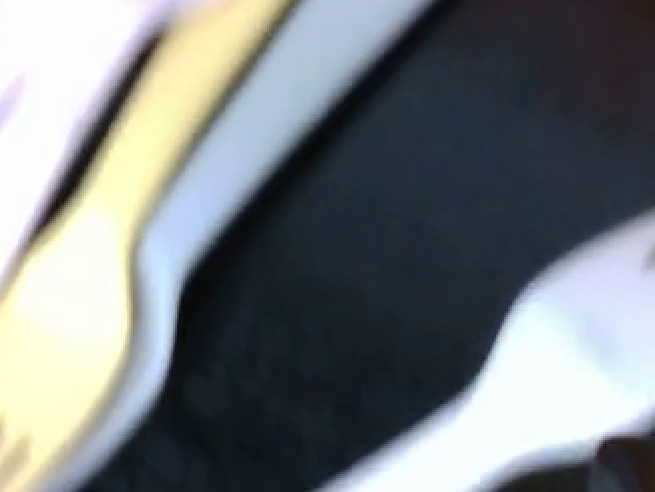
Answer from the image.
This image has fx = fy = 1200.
Input: What is the distance between the camera and the spot at pixel (309, 78) (cm)?
Output: 25.9 centimetres
Input: What is the distance between the camera and the spot at pixel (355, 206) (cm)?
Output: 24.9 centimetres
Input: What is the distance between the camera and the spot at pixel (313, 56) (cm)?
Output: 26.1 centimetres
Input: What is the distance between the camera and the spot at pixel (446, 206) (cm)?
Output: 24.9 centimetres
